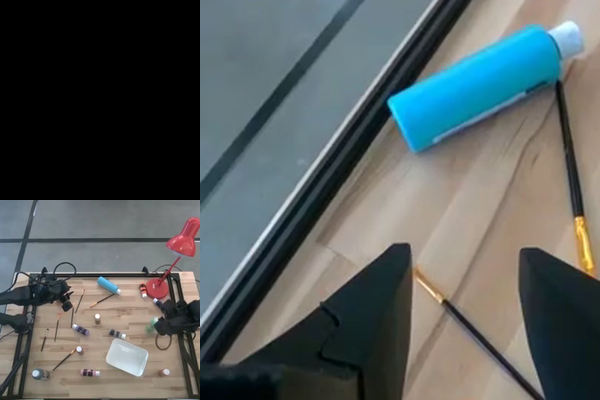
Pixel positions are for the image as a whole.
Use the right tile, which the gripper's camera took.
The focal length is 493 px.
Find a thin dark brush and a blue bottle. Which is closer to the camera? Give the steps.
Thin dark brush: pixel (496, 355), depth: about 31.1 cm
Blue bottle: pixel (478, 85), depth: about 38.1 cm
Compare the depths: 31.1 < 38.1
Closer to the camera: thin dark brush
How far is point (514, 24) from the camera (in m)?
0.460
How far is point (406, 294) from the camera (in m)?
0.091
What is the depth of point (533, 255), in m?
0.101
